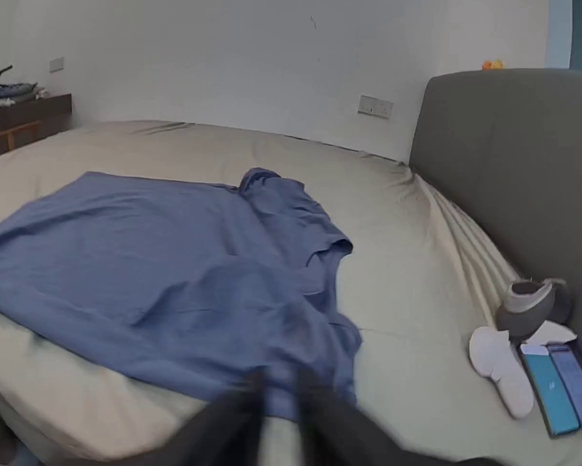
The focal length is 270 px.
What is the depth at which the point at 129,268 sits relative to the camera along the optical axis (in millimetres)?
318

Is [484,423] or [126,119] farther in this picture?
[126,119]

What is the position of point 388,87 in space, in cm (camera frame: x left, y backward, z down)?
(-50.5, -123.7, -76.0)

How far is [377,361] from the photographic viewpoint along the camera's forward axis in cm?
25.6

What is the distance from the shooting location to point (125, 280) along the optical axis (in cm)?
29.6

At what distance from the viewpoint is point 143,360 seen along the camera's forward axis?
0.681 feet

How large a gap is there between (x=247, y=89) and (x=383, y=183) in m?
0.92

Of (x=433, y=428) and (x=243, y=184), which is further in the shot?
(x=243, y=184)

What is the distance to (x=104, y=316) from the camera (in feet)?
0.78

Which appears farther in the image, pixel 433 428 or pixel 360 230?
pixel 360 230

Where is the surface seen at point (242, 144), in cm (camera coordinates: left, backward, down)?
(19.1, -105.1, -35.5)

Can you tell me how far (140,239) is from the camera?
38.0 cm

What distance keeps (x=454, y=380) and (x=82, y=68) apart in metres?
2.26

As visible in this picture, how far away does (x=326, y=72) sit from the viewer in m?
1.25

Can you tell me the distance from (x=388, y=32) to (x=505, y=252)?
120.9cm

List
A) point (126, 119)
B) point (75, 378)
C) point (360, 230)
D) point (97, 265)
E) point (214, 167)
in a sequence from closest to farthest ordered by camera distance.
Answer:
point (75, 378) < point (97, 265) < point (360, 230) < point (214, 167) < point (126, 119)

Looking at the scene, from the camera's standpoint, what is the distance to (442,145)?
96.5cm

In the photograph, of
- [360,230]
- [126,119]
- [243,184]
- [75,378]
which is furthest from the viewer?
[126,119]

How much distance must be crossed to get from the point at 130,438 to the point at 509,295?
501mm

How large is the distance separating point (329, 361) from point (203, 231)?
29.1 cm

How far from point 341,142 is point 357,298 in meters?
1.22

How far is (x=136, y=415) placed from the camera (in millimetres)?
162

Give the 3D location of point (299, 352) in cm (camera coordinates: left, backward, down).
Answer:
(-0.9, -23.9, 11.2)
